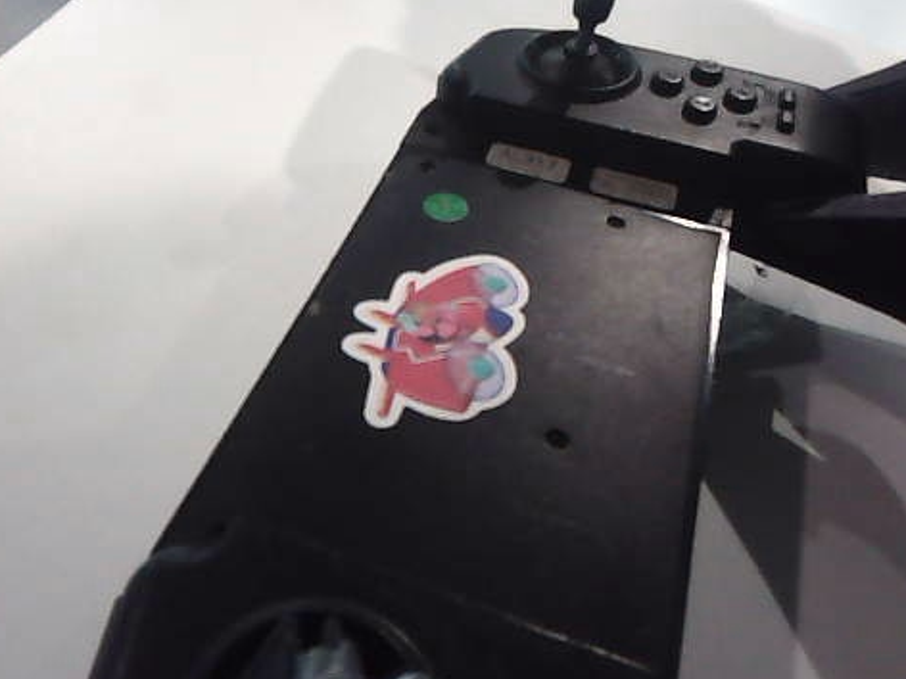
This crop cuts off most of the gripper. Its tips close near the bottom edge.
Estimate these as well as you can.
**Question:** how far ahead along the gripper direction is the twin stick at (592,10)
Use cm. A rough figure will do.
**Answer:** 16 cm

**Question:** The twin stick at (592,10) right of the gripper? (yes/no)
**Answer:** yes

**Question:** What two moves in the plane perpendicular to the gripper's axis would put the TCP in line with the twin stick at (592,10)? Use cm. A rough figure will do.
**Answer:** 6 cm to the right, 4 cm up

